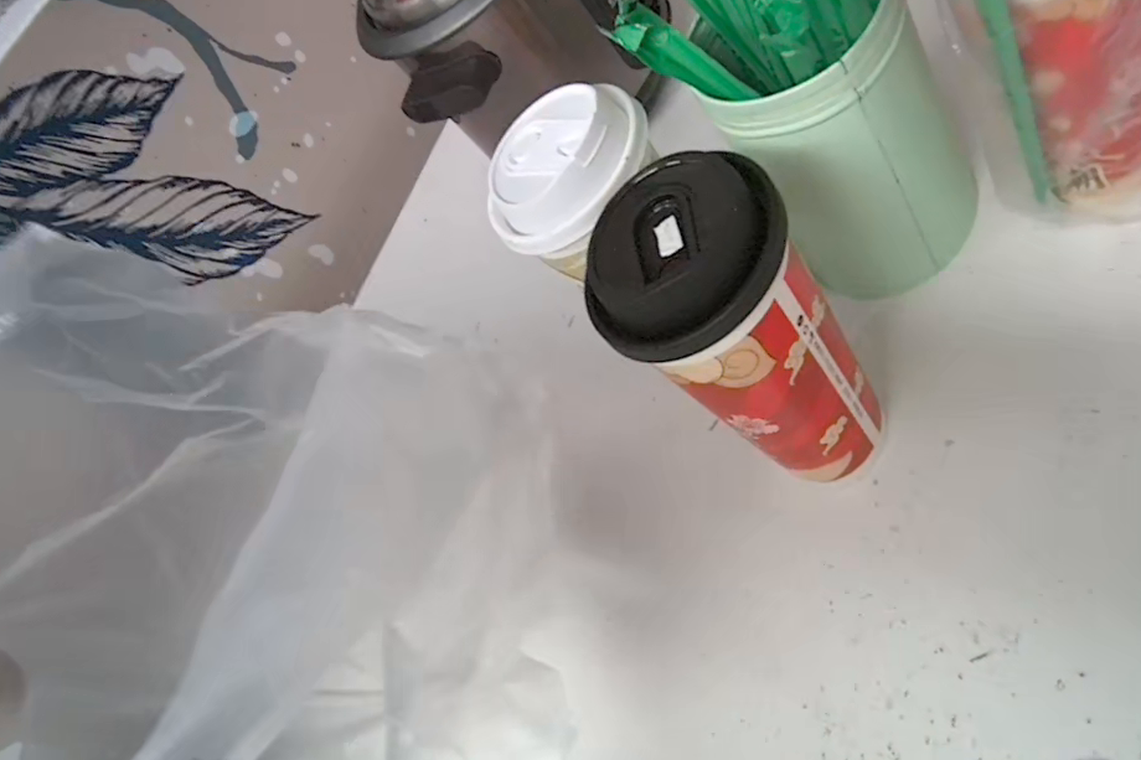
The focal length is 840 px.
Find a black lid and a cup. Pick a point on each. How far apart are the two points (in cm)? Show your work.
Black lid: at (690, 229), depth ≈ 32.2 cm
Cup: at (706, 301), depth ≈ 30.7 cm
Offset in the image plane ≈ 2.7 cm
Depth offset = 32.2 - 30.7 = 1.5 cm
Total distance = sqrt(offset in the image plane^2 + depth offset^2) = sqrt(2.7^2 + 1.5^2) = 3.1 cm
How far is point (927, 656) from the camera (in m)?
0.378
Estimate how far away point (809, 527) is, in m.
0.437
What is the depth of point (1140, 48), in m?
0.337
